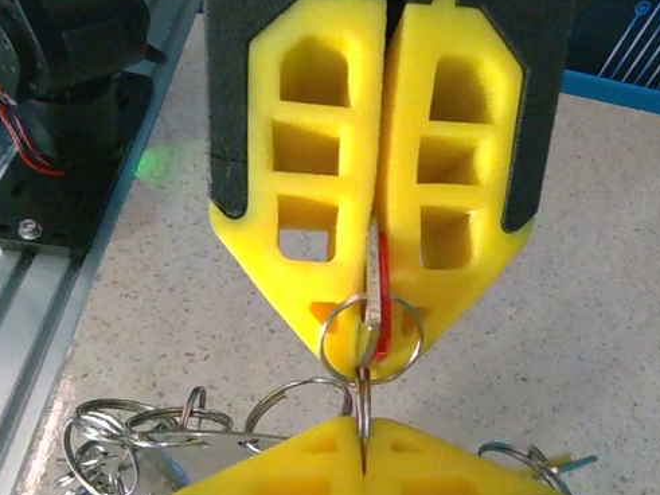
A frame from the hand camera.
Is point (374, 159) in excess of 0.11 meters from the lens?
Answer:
no
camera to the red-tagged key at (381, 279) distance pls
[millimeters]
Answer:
I'd say 83 millimeters.
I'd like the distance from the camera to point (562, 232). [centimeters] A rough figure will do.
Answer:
I'd estimate 47 centimeters.
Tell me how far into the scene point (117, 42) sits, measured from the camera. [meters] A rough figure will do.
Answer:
0.32 meters, roughly.
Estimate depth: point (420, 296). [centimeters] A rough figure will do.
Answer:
9 centimeters, roughly.
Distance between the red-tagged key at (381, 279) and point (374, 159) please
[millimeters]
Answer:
Estimated: 19 millimeters.
